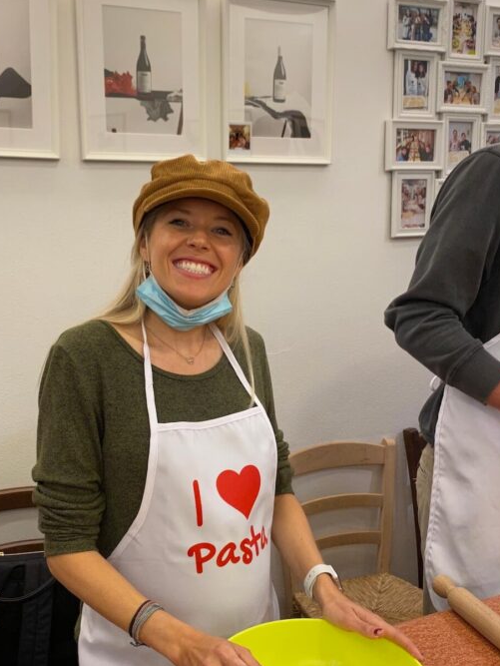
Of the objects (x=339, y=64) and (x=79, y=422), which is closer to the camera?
(x=79, y=422)

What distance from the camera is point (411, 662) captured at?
3.17ft

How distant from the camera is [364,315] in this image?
252 cm

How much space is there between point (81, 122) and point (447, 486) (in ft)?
4.28

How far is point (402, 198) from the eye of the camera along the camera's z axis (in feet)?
8.21

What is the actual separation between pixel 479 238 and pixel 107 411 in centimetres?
81

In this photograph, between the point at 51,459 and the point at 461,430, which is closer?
the point at 51,459

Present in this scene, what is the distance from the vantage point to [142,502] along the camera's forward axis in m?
1.20

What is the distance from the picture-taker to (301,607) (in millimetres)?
2167

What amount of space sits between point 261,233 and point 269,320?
1.07 metres

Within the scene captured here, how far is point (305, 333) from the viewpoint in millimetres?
2429

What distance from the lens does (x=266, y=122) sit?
2.25 metres

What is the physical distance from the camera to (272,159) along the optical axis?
226 centimetres

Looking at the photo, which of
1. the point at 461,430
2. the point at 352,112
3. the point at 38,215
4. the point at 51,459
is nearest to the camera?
the point at 51,459

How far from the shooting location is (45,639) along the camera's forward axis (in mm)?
1860

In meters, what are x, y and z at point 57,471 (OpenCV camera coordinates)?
(-0.30, 0.21, 1.15)

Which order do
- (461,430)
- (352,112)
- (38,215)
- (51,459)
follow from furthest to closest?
1. (352,112)
2. (38,215)
3. (461,430)
4. (51,459)

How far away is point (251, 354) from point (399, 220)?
1262 millimetres

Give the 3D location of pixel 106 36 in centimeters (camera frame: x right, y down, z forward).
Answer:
(-38, -78, 201)

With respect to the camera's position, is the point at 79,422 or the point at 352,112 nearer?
the point at 79,422

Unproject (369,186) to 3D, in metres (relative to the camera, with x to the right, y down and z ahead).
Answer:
(0.38, -0.47, 2.45)

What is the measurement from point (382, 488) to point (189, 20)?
1.56m

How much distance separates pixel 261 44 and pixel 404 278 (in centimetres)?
88
